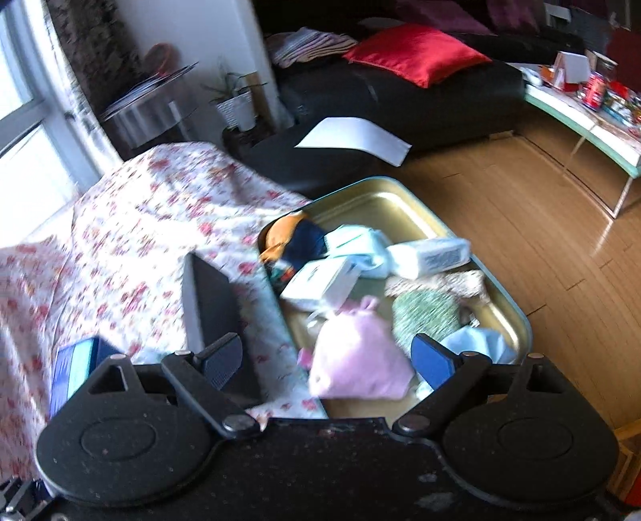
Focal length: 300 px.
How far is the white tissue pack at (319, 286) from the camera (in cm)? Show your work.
Physical size ~ 5.9 cm
Endpoints: (304, 310), (339, 258)
Size in the image = sqrt((339 - 304)**2 + (310 - 258)**2) = 63 px
Depth = focal length * physical size / size in the image = 300 * 5.9 / 63 = 28.1 cm
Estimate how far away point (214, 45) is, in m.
0.805
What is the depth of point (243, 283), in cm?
33.2
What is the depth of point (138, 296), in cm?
34.3
